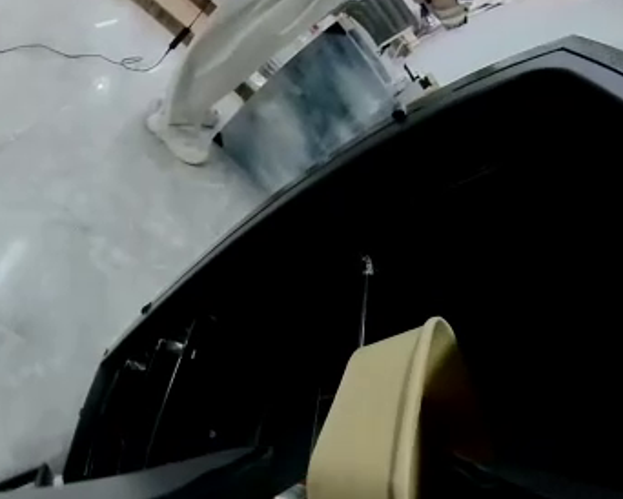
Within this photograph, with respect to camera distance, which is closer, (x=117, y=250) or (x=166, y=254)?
(x=117, y=250)

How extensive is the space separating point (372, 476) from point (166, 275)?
3.511ft

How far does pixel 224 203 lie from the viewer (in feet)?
4.364

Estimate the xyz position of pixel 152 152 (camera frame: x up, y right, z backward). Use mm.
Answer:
(436, -676, -1140)

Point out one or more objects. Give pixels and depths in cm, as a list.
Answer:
- tan container [383,436]: 7.3 cm

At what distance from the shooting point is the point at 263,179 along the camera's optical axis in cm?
154.3

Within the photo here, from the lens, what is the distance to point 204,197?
1.260 metres

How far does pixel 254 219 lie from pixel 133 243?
3.049 ft

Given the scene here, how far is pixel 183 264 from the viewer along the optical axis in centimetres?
104.6

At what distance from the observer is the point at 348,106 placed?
1208mm

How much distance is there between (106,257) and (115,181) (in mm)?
310

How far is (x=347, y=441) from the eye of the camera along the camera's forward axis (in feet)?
0.264

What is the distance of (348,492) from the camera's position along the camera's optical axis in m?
0.064

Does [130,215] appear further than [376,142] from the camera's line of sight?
Yes

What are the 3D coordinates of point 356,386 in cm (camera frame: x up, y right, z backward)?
(-5.4, 1.7, -9.8)

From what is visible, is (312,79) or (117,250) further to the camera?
(312,79)

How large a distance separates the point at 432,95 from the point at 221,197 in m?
1.292

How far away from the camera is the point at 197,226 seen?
3.837 ft
